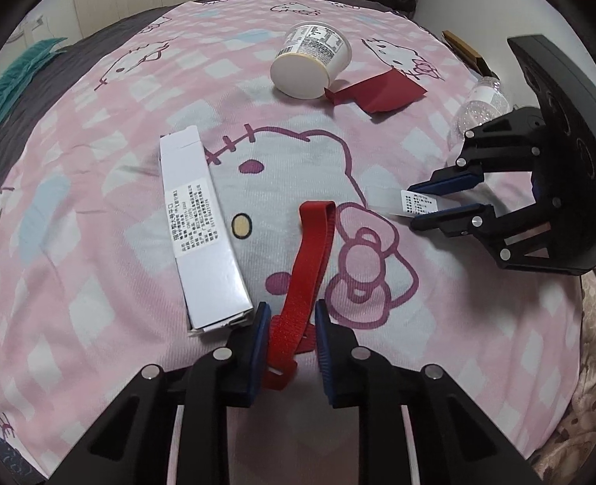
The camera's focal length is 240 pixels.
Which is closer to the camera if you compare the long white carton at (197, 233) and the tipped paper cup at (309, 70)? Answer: long white carton
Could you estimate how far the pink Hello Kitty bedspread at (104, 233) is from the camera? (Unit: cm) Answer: 11.3
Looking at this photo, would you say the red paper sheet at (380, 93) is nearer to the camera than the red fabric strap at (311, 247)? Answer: no
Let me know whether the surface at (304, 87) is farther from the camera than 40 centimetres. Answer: no
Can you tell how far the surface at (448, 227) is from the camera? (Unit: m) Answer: 0.132
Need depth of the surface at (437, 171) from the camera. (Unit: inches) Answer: 5.8
